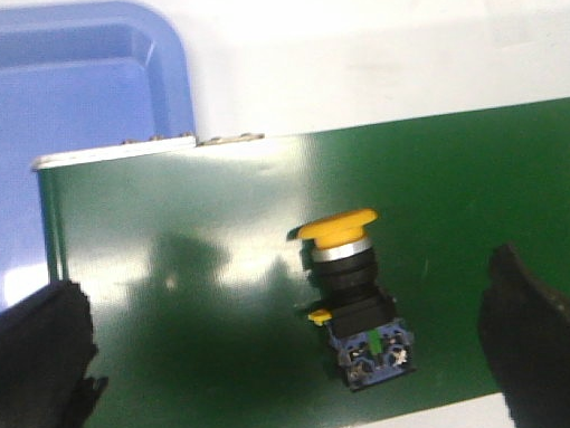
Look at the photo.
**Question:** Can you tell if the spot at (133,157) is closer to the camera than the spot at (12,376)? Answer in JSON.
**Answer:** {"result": false}

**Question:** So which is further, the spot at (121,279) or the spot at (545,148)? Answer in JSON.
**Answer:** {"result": "spot at (545,148)"}

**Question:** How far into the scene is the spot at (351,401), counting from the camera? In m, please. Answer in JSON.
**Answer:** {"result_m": 0.278}

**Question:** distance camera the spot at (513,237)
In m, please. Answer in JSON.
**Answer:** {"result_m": 0.299}

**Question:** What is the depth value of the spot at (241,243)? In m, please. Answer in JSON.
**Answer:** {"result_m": 0.275}

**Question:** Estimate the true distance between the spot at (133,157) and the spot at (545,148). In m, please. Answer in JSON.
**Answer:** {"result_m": 0.222}

